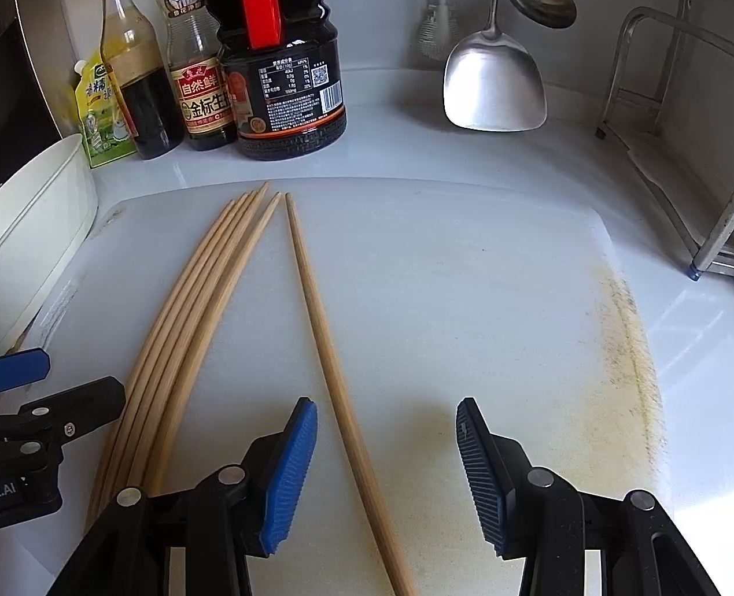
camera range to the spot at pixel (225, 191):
23.3 cm
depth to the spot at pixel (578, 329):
14.2 cm
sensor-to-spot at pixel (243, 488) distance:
7.0 cm
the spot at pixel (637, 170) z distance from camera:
23.0 cm
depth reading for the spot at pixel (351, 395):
13.3 cm
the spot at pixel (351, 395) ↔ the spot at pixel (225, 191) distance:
18.0 cm
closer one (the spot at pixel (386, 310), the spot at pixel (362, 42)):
The spot at pixel (386, 310)
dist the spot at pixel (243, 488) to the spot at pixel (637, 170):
34.7 cm
